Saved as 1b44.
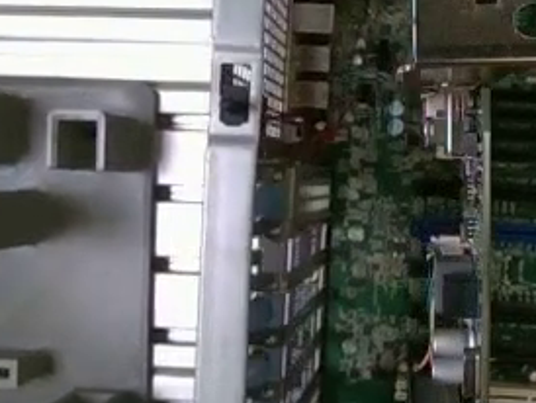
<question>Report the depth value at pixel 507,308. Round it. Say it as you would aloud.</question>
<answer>Thirty-eight centimetres.</answer>
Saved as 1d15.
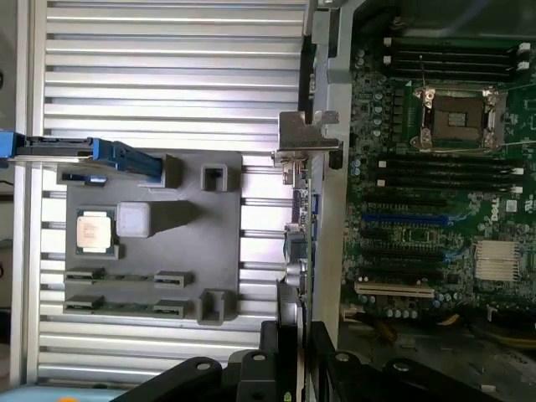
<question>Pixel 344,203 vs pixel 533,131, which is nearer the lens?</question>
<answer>Pixel 344,203.</answer>
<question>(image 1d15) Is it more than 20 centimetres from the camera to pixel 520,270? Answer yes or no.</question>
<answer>Yes.</answer>
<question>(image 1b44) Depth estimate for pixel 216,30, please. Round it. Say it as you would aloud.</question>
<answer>Twenty-five centimetres.</answer>
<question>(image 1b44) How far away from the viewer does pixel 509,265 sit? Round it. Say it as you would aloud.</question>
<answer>Thirty-eight centimetres.</answer>
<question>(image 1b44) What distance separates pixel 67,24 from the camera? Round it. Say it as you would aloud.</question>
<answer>Forty-five centimetres.</answer>
